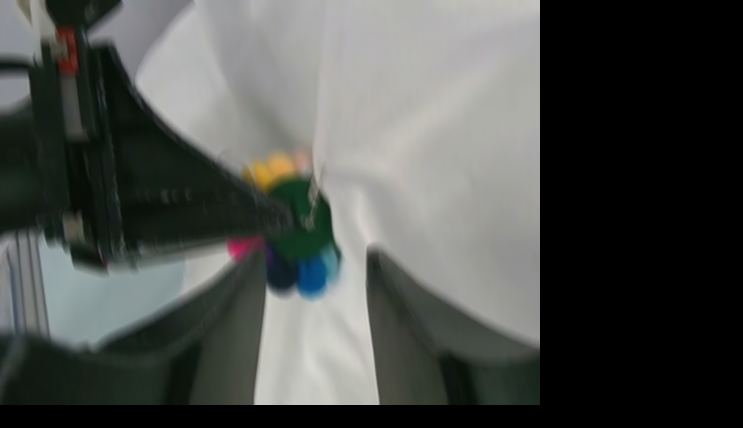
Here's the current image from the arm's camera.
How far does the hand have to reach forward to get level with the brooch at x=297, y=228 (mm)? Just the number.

52

